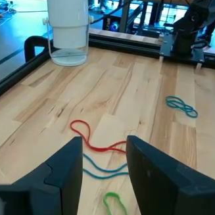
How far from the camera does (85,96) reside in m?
0.47

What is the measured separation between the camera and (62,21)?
1.711 feet

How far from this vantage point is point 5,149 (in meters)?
0.33

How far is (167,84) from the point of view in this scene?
0.55 m

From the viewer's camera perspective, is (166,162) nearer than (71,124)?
Yes

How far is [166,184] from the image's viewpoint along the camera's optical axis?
67mm

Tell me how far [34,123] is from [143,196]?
33.8cm

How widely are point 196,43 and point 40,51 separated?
46.9 cm

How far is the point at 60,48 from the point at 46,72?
0.284 ft

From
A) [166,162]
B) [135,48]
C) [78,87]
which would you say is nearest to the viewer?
[166,162]

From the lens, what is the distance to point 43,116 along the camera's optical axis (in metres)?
0.41

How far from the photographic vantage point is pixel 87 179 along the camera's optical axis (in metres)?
0.30

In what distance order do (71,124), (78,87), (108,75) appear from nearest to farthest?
1. (71,124)
2. (78,87)
3. (108,75)

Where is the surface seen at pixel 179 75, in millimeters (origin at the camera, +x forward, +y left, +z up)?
(595, -193, 85)

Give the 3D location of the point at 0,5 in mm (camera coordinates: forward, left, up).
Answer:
(3861, 2041, 1957)

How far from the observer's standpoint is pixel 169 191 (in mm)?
66

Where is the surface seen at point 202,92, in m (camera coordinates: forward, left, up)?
(0.536, -0.226, 0.036)

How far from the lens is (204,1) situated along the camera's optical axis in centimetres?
57.0

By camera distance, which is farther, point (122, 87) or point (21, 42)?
point (21, 42)

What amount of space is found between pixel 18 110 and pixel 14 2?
4762mm

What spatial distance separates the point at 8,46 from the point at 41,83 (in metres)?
2.60

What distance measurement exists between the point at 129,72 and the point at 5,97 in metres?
0.32

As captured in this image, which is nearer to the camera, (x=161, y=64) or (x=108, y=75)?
(x=108, y=75)
